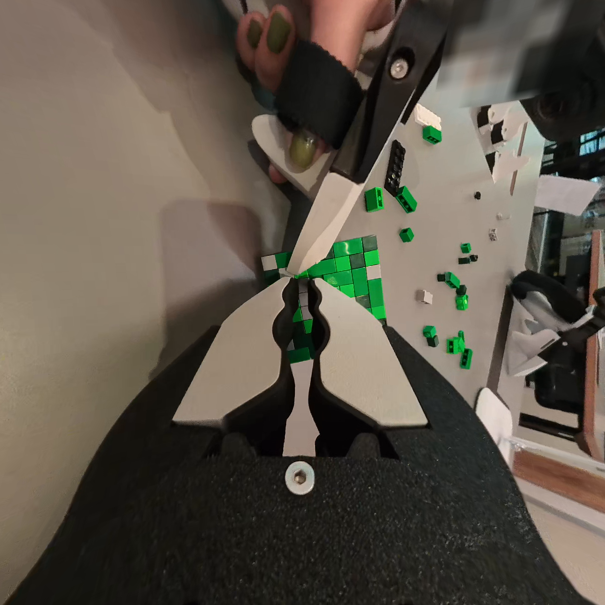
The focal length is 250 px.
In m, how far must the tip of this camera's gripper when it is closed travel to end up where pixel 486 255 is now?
0.36

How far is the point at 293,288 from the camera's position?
0.398 feet

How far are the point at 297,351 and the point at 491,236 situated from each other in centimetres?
38.6

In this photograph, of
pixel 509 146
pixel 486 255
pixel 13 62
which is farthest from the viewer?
pixel 509 146

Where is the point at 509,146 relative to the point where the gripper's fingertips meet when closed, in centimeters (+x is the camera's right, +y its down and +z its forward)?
(44.5, -32.4, 40.1)

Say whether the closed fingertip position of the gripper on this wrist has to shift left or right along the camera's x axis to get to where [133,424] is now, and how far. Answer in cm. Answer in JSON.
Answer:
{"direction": "left", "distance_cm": 4.1}

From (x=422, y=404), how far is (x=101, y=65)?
6.75 inches

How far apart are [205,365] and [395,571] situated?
0.206 ft

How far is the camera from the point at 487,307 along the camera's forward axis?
1.219 ft

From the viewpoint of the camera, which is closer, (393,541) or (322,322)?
(393,541)

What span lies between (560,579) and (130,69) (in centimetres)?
19.8

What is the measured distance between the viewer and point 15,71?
0.09 meters

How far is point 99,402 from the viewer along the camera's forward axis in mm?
102

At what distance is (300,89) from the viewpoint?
0.09 metres

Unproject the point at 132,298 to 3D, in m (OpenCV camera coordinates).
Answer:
(-0.073, -0.002, 0.109)

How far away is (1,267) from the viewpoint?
0.284 ft

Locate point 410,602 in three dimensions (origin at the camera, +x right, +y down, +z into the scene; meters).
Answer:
(0.016, 0.043, 0.036)

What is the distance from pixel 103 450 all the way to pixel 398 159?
266 mm

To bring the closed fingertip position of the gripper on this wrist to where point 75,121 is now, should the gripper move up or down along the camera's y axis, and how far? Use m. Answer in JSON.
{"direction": "up", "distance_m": 0.060}

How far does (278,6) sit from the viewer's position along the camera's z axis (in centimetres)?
10.2

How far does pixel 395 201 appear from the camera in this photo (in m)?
0.23

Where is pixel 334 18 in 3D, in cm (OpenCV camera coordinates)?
(1.1, -9.7, 8.7)

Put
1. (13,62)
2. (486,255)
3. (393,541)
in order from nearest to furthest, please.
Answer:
1. (393,541)
2. (13,62)
3. (486,255)

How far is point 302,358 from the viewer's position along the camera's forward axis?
0.485 feet

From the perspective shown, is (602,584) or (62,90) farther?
(602,584)

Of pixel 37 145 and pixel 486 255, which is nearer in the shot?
pixel 37 145

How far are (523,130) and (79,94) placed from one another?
876 millimetres
